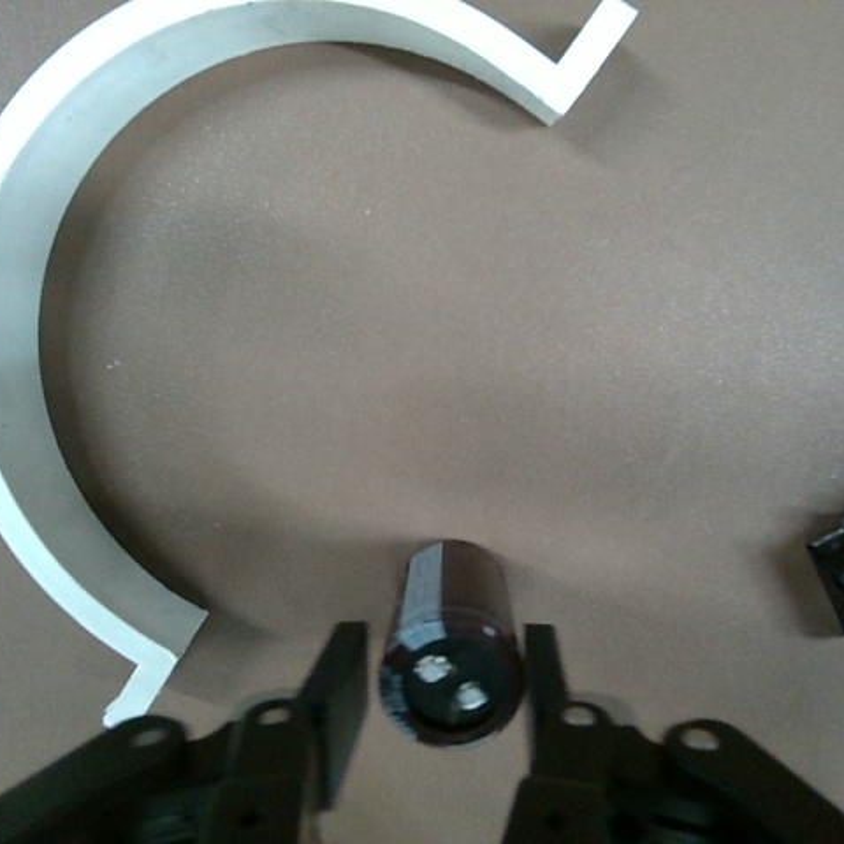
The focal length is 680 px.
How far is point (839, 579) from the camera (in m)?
0.174
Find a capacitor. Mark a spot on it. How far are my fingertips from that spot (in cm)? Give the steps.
Where the fingertips would meet: pixel (442, 687), depth ≈ 16.4 cm
Capacitor: pixel (445, 633), depth ≈ 13.3 cm
Ahead = object depth − fingertip depth = 13.3 − 16.4 = -3.1 cm
Right of the fingertips ≈ 0.3 cm
Down from the fingertips ≈ -2.2 cm
Distance = √(ahead² + right² + down²) = √((-3.1)² + 0.3² + (-2.2)²) = 3.8 cm
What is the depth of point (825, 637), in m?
0.194
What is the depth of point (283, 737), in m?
0.111
